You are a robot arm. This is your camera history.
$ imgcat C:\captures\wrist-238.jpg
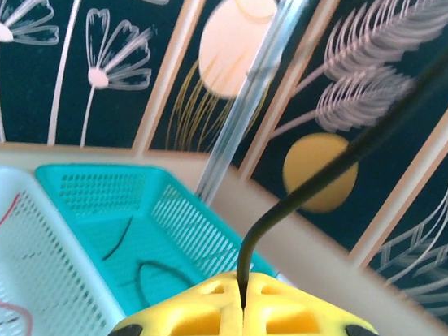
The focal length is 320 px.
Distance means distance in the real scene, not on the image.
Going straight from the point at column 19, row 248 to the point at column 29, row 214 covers 47 mm.
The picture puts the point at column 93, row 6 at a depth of 495 mm.
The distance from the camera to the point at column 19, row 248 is 438 mm.
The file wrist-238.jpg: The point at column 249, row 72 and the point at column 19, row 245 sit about 612 mm from each other.
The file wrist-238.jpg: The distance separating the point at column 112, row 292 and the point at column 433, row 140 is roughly 597 mm.
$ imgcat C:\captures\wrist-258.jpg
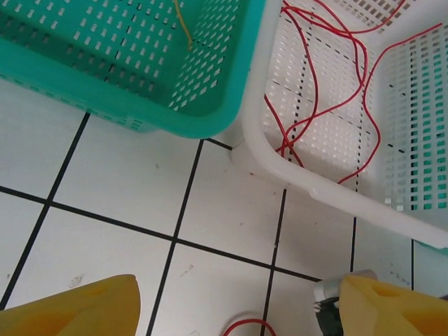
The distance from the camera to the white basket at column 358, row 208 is 229 mm.
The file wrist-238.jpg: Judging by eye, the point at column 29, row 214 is 442 mm from the camera.
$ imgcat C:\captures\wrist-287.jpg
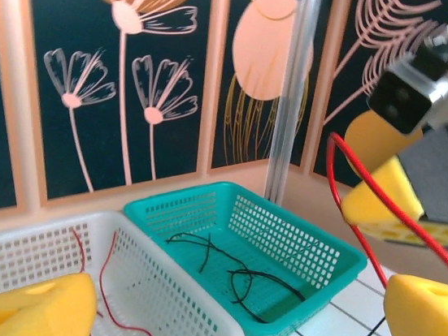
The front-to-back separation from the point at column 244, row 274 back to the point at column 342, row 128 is 188 mm.
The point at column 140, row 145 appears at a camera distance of 620 mm.
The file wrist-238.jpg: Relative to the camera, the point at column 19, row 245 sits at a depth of 440 mm.
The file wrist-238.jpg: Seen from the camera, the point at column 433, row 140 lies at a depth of 586 mm.
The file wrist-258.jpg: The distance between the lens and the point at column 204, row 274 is 273 mm.
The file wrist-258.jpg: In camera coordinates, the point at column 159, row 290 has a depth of 254 mm.
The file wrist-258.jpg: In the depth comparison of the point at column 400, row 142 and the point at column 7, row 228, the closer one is the point at column 7, row 228.
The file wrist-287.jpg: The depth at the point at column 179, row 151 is 685 mm.
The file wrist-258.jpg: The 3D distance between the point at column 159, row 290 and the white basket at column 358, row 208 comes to 165 mm.
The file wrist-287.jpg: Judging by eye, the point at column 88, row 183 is 576 mm from the camera.
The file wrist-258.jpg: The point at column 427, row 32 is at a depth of 416 mm.
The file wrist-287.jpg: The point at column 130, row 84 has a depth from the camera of 566 mm.
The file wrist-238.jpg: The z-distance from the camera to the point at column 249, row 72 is 811 mm.
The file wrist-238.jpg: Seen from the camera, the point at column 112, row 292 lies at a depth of 348 mm.
